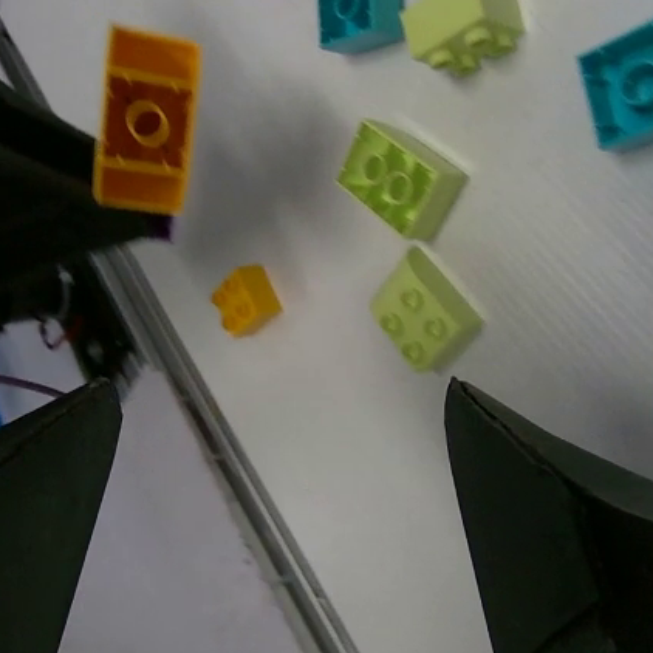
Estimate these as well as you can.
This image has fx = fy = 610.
Q1. Can you confirm whether the gripper is to the right of the yellow lego near 243,299?
A1. Yes

Q2. Reply with right or left: which side of the small lime brick near 429,322 is the yellow lego near 243,299 on in the image?
A2. left

Q3. Someone wants to drag the yellow lego near 243,299 to the longer lime brick near 392,172. Do they drag it right or left in the picture?
A3. right

Q4. Vertical direction only, in the image: which way is the small lime brick near 429,322 from the longer lime brick near 392,172, up or down?
A4. down

